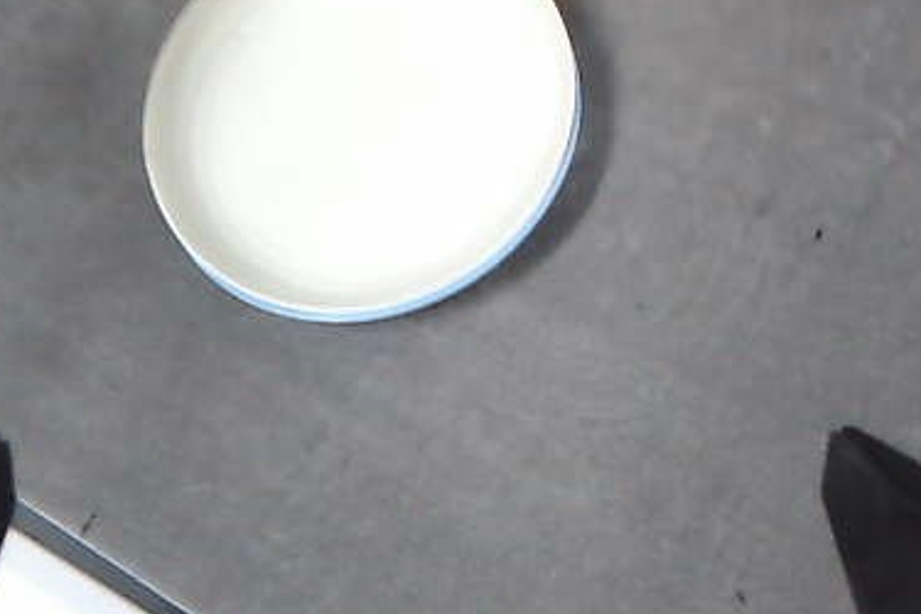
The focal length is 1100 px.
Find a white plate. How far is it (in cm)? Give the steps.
Location: (362, 119)
Opposite edges: (163, 213), (559, 15)
Apparent size = sqrt((559 - 163)**2 + (213 - 15)**2) = 443 px
True size ~ 20.2 cm
Distance = focal length * true size / apparent size = 1100 * 20.2 / 443 = 50.2 cm
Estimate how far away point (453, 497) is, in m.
0.443
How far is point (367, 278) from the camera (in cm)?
48.2
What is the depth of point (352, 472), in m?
0.457
